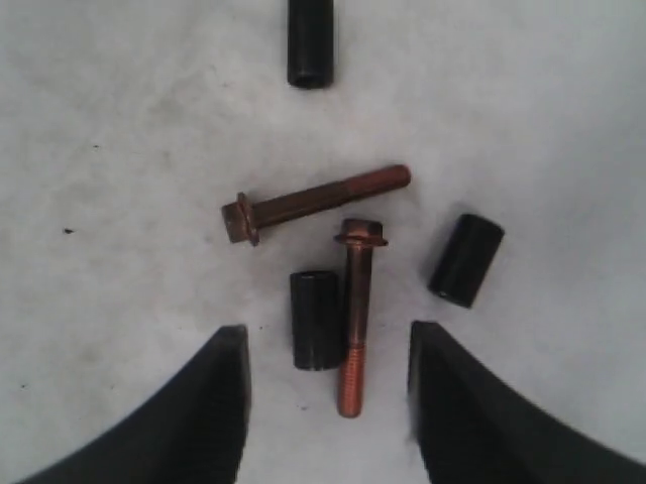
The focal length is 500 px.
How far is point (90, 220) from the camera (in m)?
0.19
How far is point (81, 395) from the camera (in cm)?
18.0
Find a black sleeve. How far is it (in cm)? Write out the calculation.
Position in the image: (316, 320)
Edge pixels: (315, 270), (320, 369)
Apparent size = √((320 - 315)² + (369 - 270)²) = 99 px
Real size ≈ 3.7 cm
Distance from the camera = focal length × real size / apparent size = 500 × 3.7 / 99 = 18.7 cm
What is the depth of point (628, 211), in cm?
24.5
